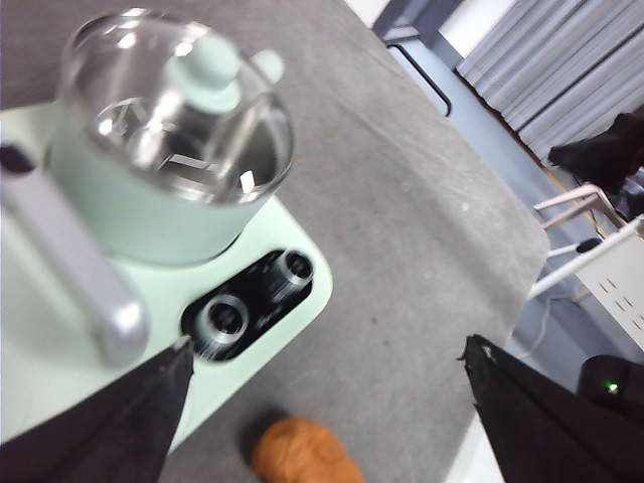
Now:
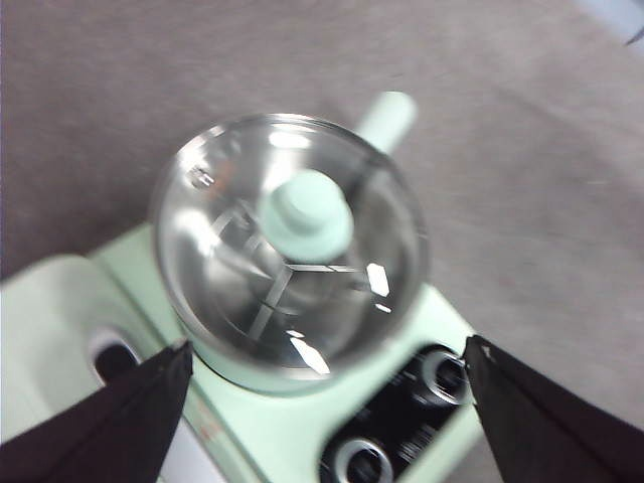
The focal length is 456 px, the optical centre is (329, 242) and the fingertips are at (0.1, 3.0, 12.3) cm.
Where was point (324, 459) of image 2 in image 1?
[188, 315]
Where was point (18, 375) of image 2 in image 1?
out of view
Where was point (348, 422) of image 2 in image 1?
[210, 291]
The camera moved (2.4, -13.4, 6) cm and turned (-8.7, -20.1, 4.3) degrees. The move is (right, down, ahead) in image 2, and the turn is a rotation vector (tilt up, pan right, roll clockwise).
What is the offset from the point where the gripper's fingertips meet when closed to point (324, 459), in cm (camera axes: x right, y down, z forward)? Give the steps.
Match in image 1: (188, 315)
Lens distortion: small
With the camera's turn undone = (188, 315) rotated by (8.7, 20.1, -4.3) degrees = (356, 247)
Parallax in y = 247 - 459 = -212 px
Pixels from centre = 247 - 242 = 5 px
Depth = (focal length * move down - pixels from centre * move ahead) / parallax = (456 * (-13.4) - 5 * 6) / (-212) = (-6110.4 - 30) / (-212) = -6140.4 / (-212) = 29.0 cm
Right of the camera = (x - centre x) * depth / focal length = (324 - 329) * 29.0 / 456 = -0.3 cm
Down from the camera = (y - centre y) * depth / focal length = (459 - 242) * 29.0 / 456 = 13.8 cm
Offset = (right, down, depth) - fingertips = (-0.3, 13.8, 29.0) - (0.1, 3.0, 12.3) = (-0.4, 10.8, 16.7) cm
Between the fingers? no
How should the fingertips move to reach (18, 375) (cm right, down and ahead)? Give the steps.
Match in image 1: out of view, so can't triangulate
Depth ≈ 24.7 cm
Right of the camera = (x - centre x) * depth / focal length = (18 - 329) * 24.7 / 456 = -16.8 cm
Down from the camera = (y - centre y) * depth / focal length = (375 - 242) * 24.7 / 456 = 7.2 cm
Offset = (right, down, depth) - fingertips = (-16.8, 7.2, 24.7) - (0.1, 3.0, 12.3) = (-16.9, 4.2, 12.4) cm
Between the fingers? no
